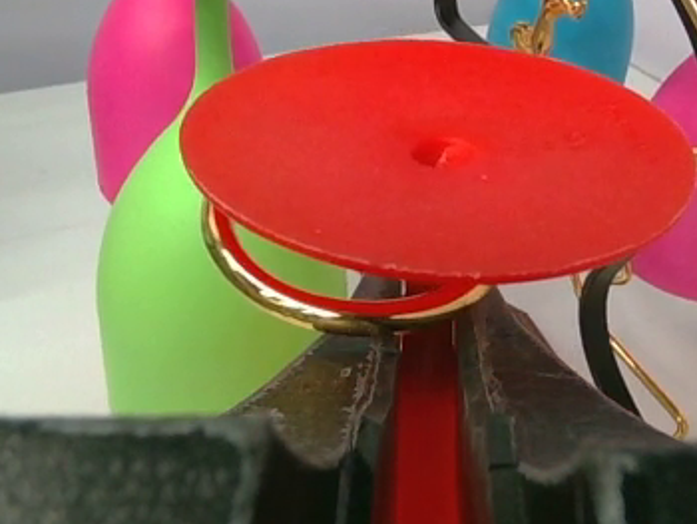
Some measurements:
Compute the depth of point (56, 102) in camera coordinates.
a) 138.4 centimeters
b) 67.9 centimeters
b) 67.9 centimeters
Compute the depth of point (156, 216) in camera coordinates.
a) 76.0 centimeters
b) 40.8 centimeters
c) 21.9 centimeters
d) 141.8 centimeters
c) 21.9 centimeters
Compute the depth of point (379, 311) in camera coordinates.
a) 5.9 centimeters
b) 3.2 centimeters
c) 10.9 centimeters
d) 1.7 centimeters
c) 10.9 centimeters
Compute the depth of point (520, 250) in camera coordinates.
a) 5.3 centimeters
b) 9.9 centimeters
b) 9.9 centimeters
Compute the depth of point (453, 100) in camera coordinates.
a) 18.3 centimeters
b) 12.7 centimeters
b) 12.7 centimeters
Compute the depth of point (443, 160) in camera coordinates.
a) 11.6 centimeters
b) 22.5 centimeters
a) 11.6 centimeters
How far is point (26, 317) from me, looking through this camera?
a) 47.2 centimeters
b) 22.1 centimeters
a) 47.2 centimeters
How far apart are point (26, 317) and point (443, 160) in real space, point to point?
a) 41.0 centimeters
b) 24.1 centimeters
a) 41.0 centimeters
